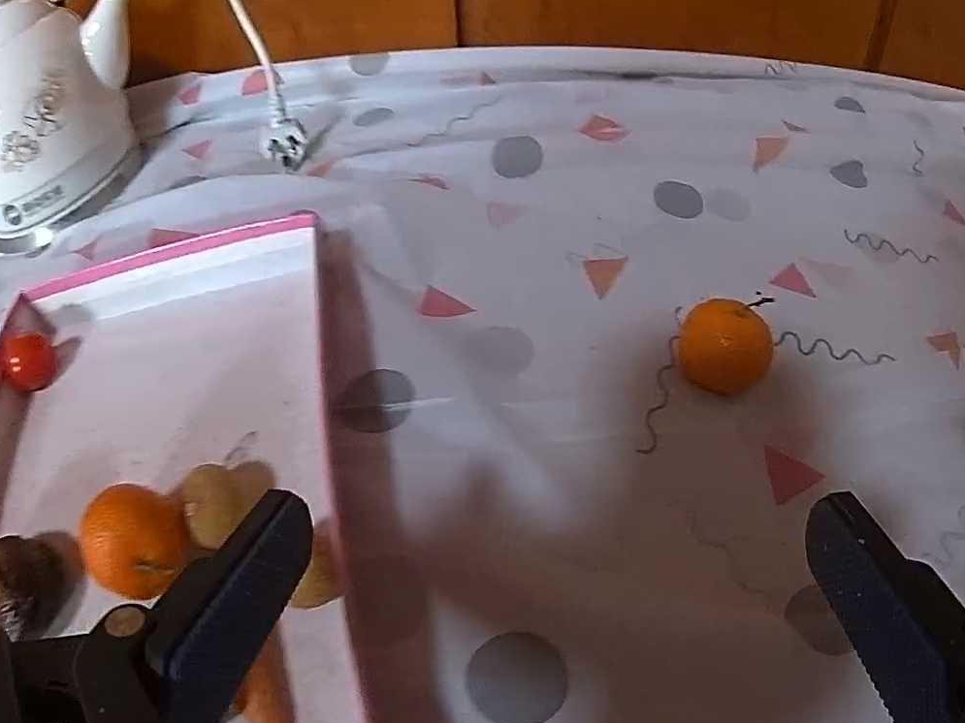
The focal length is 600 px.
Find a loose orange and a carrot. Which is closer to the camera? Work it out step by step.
Loose orange: pixel (724, 345), depth ~ 23.3 cm
Carrot: pixel (267, 694), depth ~ 14.1 cm
Depths: 14.1 < 23.3
Closer: carrot
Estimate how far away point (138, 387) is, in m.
0.22
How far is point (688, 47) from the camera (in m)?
0.48
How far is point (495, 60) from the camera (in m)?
0.44
